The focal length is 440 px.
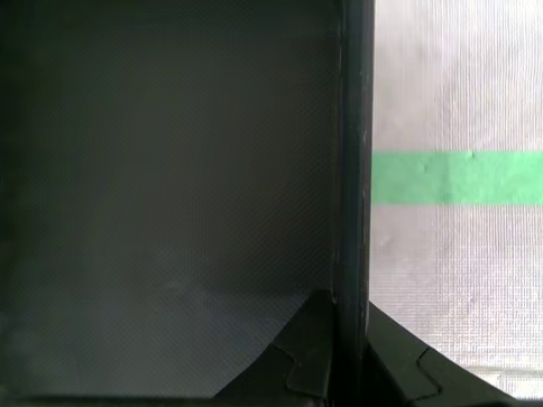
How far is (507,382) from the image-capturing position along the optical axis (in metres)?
0.143

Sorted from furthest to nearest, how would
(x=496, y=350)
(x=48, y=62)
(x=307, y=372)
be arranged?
(x=48, y=62) > (x=496, y=350) > (x=307, y=372)

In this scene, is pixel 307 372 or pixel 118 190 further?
pixel 118 190

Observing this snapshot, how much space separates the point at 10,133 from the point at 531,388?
21.2cm

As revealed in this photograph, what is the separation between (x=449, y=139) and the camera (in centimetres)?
14.9

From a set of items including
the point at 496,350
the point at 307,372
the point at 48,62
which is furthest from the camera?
the point at 48,62

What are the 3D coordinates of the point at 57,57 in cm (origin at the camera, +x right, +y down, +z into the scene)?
(-7.9, -5.4, 16.8)

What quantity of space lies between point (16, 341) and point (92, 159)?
74mm

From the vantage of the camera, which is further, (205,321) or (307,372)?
(205,321)

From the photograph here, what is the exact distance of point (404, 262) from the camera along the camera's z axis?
0.148 metres

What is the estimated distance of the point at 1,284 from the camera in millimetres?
165

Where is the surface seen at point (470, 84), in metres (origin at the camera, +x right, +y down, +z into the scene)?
(0.070, -0.042, 0.149)

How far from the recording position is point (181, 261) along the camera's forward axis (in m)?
0.156

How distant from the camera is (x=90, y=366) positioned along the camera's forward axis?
0.519 ft

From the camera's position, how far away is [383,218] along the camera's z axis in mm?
150

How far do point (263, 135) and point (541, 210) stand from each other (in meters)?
0.101

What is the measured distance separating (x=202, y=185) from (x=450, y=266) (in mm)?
92

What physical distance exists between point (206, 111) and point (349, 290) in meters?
0.099

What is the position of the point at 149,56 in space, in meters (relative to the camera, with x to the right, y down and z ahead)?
(-0.044, -0.053, 0.163)

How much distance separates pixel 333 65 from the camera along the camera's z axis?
15.3 cm

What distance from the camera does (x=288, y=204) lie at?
152 mm
